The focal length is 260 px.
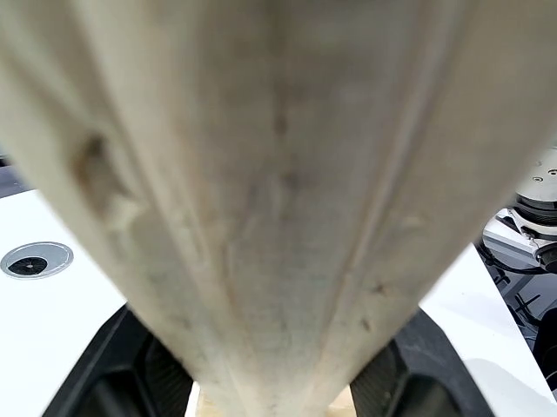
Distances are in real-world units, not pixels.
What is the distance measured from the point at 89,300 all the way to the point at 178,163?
0.274 m

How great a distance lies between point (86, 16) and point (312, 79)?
2.6 centimetres

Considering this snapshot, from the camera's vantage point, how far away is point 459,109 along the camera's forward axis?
0.105 ft

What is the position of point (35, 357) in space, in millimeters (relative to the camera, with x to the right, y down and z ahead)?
(-181, 97, 194)

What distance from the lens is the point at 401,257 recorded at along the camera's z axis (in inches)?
1.77

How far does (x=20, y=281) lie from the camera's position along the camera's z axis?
0.239 meters

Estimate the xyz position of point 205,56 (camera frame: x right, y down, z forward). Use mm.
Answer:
(-8, -19, 29)

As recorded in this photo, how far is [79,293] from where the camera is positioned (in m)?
0.248

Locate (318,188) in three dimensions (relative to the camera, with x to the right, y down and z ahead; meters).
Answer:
(0.006, -0.005, 0.037)

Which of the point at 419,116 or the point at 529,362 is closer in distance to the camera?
the point at 419,116

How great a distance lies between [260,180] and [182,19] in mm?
19

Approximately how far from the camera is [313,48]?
0.028 meters

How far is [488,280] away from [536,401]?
0.233 m

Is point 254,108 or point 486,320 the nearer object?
point 254,108

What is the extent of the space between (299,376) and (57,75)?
2.72 inches

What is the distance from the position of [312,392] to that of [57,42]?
0.079m

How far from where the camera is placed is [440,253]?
0.144 feet

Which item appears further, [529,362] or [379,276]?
[529,362]

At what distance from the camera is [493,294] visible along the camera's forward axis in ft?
1.450

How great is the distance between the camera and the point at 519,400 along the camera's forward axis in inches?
11.05

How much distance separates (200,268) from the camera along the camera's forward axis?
4.5 cm
